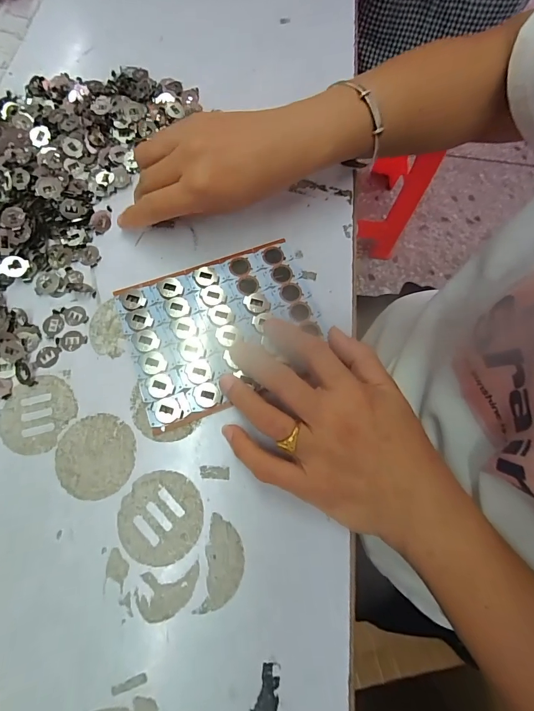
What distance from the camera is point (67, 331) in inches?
10.80

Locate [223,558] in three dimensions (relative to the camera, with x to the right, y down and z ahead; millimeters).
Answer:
(-30, 125, 250)

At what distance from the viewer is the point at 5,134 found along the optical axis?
0.293 m

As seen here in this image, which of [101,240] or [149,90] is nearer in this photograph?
[101,240]

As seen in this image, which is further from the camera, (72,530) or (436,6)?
(436,6)

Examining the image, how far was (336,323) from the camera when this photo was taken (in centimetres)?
29.6

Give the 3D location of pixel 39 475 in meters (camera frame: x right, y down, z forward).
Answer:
(-0.156, 0.078, 0.248)

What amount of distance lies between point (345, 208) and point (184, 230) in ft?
0.483

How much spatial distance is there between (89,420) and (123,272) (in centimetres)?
12.0

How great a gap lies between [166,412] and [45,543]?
10.8cm

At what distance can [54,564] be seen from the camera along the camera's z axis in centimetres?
23.7

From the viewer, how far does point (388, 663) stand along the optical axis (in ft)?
1.883

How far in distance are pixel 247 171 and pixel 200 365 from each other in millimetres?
146

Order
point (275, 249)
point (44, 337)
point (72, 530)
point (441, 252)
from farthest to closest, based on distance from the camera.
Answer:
point (441, 252)
point (275, 249)
point (44, 337)
point (72, 530)

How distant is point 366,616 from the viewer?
17.22 inches

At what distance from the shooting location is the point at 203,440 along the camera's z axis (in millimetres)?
267

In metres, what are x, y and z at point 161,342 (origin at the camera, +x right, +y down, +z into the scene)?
(-0.083, -0.013, 0.276)

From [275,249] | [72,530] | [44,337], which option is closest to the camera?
[72,530]

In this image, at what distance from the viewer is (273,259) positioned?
0.307m

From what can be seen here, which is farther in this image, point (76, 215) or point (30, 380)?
point (76, 215)

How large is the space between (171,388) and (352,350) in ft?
0.443

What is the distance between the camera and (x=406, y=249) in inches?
49.25

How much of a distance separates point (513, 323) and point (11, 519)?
0.343m
